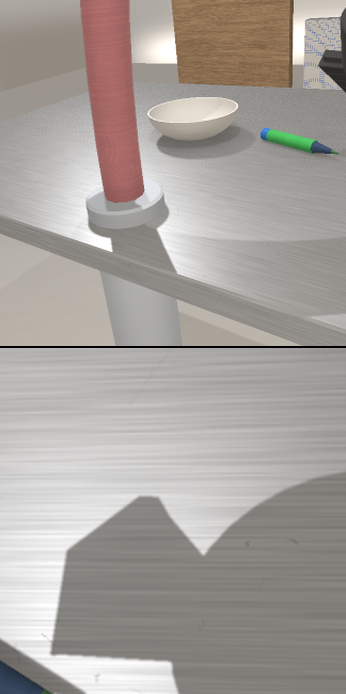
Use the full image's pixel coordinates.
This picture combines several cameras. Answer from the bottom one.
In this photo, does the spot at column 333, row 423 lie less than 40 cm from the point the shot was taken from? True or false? True.
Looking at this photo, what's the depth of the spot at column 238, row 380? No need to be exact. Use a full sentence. The distance between the lens and the spot at column 238, row 380 is 21 cm.
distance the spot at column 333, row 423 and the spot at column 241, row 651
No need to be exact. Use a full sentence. The distance separating the spot at column 333, row 423 and the spot at column 241, row 651 is roughly 7 cm.
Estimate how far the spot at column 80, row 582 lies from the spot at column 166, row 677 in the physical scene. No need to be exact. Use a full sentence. The straight-line distance between the spot at column 166, row 677 and the spot at column 80, row 582 is 4 cm.
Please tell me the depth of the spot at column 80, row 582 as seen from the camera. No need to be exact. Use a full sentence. The spot at column 80, row 582 is at a depth of 21 cm.
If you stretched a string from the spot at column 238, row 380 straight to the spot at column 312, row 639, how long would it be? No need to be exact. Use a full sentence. The Euclidean distance from the spot at column 238, row 380 to the spot at column 312, row 639 measures 7 cm.
